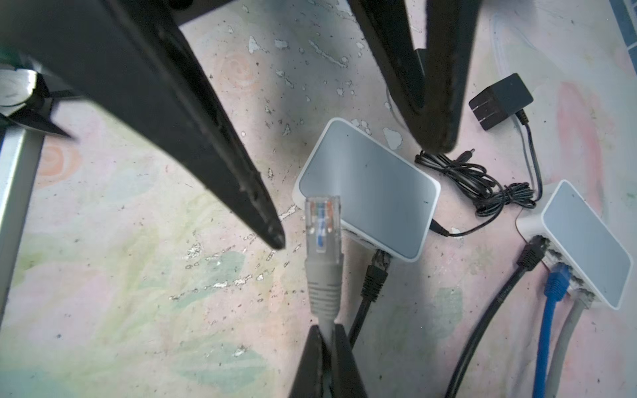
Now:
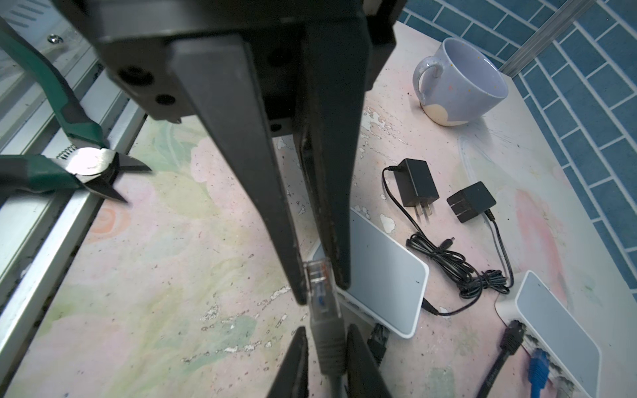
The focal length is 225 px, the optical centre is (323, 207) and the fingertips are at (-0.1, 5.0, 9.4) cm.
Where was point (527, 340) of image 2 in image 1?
[549, 255]
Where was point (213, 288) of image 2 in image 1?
[191, 225]
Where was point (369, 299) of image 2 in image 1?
[368, 224]
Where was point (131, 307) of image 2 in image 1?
[105, 251]
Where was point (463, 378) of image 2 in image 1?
[472, 295]
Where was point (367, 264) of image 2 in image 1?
[366, 186]
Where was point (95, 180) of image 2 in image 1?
[21, 112]
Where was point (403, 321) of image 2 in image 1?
[408, 245]
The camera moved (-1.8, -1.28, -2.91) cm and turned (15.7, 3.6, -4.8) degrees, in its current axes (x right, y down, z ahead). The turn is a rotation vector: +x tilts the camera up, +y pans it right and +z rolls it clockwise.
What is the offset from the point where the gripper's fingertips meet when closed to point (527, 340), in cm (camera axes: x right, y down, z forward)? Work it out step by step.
In image 1: (549, 255)
Lens distortion: small, but non-square pixels can throw off triangulation
Estimated depth ≈ 23.5 cm
Right of the camera ≈ 21.4 cm
Down from the camera ≈ 12.9 cm
From the fingertips = (right, down, depth) − fingertips = (21.4, 12.9, 23.5) − (-0.1, 5.0, 9.4) = (21.5, 7.9, 14.1) cm
Between the fingers? no
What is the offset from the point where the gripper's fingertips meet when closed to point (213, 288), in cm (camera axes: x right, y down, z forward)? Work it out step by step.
In image 1: (191, 225)
Lens distortion: small
Corrected for the turn = (191, 225) rotated by (-15.7, -3.6, 4.8) degrees = (159, 279)
Disparity in x = 159 − 213 = -54 px
Pixels from centre = 159 − 323 = -164 px
Depth = (focal length × move right − pixels from centre × move ahead) / disparity = (225 × (-1.8) − (-164) × (-2.91)) / (-54) = (-405 − 477.24) / (-54) = -882.24 / (-54) = 16.3 cm
Right of the camera ≈ -8.0 cm
Down from the camera ≈ 5.5 cm
From the fingertips = (right, down, depth) − fingertips = (-8.0, 5.5, 16.3) − (-0.1, 5.0, 9.4) = (-7.9, 0.5, 6.9) cm
Between the fingers? no
